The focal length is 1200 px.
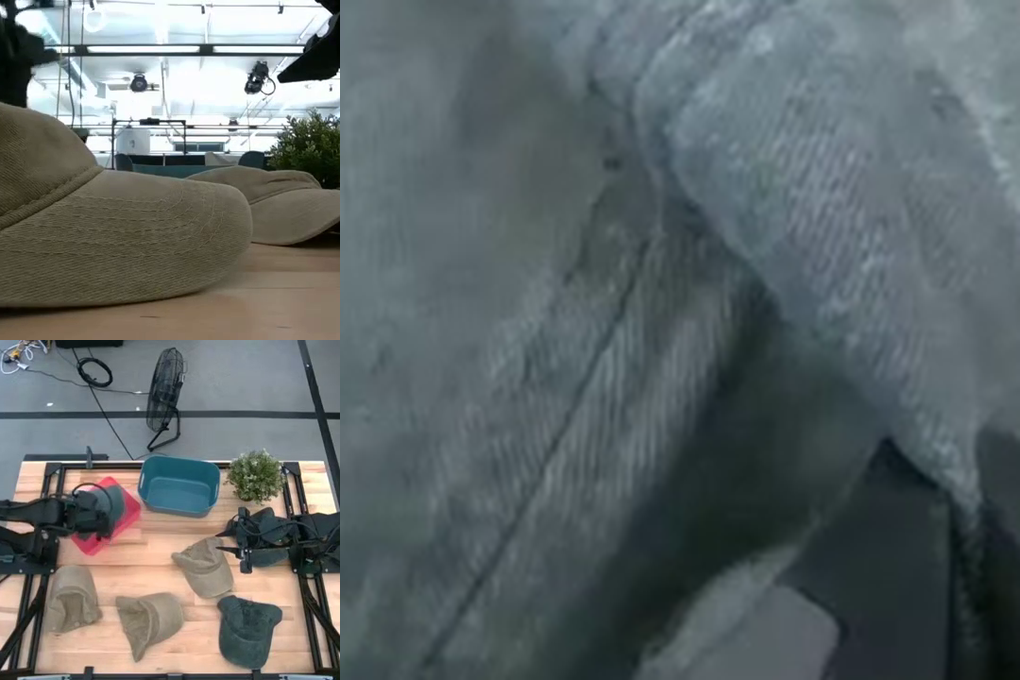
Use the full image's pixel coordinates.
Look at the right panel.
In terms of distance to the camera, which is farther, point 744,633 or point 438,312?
point 438,312

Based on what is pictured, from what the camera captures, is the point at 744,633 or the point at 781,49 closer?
the point at 744,633

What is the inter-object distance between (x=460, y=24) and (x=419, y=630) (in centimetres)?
5.7

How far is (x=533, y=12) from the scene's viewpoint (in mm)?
109

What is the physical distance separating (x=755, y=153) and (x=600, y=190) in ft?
0.061

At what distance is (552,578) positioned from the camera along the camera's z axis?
0.382 feet

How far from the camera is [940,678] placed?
6.4 centimetres

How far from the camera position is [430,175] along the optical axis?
0.116 m

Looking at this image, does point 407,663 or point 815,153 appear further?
point 407,663

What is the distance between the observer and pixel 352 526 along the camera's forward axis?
0.394 ft

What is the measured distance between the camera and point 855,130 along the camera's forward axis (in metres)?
0.100

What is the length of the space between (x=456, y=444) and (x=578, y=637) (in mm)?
22

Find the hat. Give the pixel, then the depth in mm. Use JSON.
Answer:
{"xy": [770, 98], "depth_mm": 100}

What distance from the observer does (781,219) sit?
0.098 m

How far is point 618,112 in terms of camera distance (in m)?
0.107

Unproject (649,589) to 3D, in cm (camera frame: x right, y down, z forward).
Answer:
(-0.3, 2.4, 11.8)

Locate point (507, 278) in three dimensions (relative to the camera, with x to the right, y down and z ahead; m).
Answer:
(-0.016, -0.006, 0.115)

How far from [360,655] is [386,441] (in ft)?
0.069
